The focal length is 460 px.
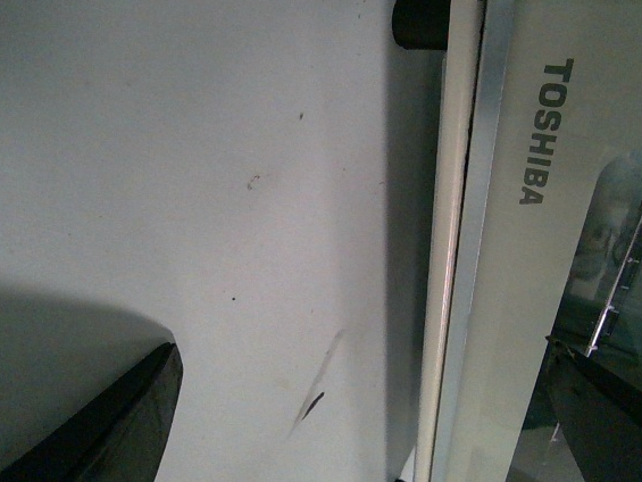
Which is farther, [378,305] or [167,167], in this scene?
[378,305]

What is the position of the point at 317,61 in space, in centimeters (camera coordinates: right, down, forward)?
(-0.1, -4.3, 10.9)

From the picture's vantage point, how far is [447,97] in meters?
0.12

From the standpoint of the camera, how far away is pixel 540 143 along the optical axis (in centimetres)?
11.6

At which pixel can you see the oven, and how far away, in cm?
(541, 257), 13.1 cm

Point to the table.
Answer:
(177, 144)

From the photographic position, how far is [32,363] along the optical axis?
7.0 cm

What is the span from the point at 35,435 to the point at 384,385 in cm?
17.2

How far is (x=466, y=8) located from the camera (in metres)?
0.11

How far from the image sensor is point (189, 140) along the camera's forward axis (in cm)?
8.3

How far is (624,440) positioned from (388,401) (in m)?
0.17

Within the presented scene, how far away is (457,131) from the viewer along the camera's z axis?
4.79 inches

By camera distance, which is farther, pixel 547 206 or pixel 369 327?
pixel 369 327

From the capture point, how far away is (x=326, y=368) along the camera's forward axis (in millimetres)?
159

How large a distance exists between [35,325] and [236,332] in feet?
0.16

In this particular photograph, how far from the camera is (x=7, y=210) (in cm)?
6.1

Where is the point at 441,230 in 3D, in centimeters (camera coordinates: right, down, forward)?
(3.7, -0.3, 14.1)

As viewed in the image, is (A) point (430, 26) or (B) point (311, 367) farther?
(B) point (311, 367)

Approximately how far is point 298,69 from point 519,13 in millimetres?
52
